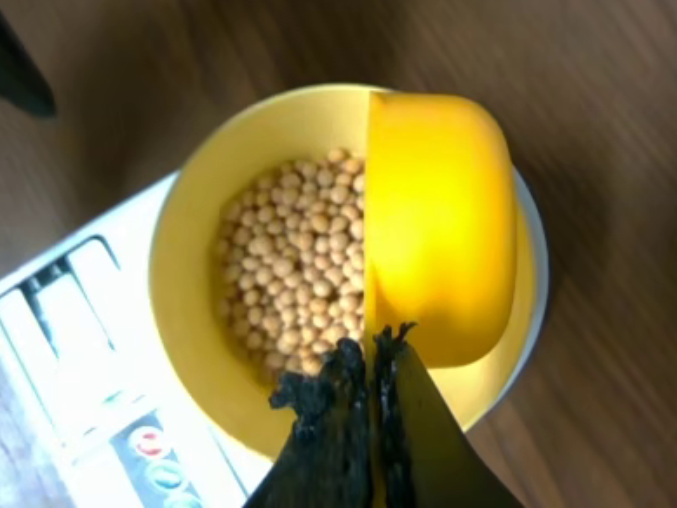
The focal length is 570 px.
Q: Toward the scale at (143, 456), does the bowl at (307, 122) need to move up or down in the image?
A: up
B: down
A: B
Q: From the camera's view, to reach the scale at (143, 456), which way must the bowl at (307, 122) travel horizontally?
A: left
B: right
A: A
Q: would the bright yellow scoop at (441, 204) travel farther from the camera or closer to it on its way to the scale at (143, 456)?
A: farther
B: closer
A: A
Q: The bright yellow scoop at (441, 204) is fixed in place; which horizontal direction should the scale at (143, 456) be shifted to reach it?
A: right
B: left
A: A
